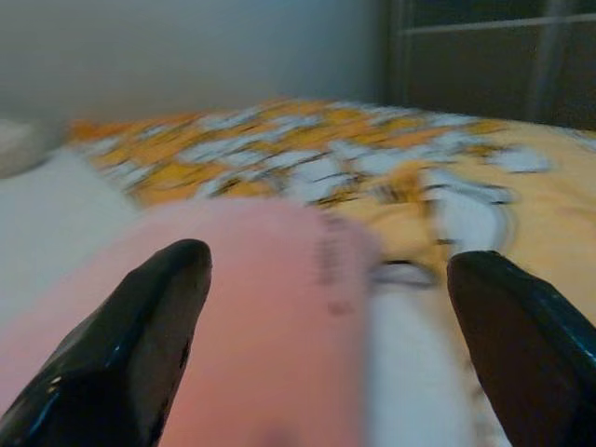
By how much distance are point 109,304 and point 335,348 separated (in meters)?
0.16

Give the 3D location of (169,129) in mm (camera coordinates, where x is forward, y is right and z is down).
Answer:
(1070, -378, -268)

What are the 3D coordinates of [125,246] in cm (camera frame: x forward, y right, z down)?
(27.7, -13.1, 1.7)

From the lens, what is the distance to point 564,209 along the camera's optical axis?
40.8 centimetres

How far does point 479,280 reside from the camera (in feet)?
0.29

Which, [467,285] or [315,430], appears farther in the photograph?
[315,430]

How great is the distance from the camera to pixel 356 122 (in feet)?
3.18

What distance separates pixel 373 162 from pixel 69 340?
27.00 inches

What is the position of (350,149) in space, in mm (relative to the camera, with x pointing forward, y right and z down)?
(796, 104, -157)

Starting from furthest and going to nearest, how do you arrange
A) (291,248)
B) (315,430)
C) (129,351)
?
(291,248)
(315,430)
(129,351)

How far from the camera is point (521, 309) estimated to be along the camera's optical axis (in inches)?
2.83

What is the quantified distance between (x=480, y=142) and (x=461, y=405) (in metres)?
0.63

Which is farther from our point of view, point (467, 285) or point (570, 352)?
point (467, 285)

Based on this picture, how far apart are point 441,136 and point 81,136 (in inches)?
38.56

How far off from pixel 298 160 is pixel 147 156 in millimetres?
371

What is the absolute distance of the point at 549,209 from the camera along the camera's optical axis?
16.14 inches

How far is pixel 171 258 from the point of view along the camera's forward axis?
88 millimetres

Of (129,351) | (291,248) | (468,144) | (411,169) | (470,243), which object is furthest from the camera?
(468,144)

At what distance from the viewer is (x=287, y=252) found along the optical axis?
0.869 ft

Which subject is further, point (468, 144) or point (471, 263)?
point (468, 144)

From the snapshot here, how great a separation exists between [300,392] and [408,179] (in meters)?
0.36

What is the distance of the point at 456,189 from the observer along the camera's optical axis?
0.42m

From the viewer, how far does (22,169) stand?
2.896 ft
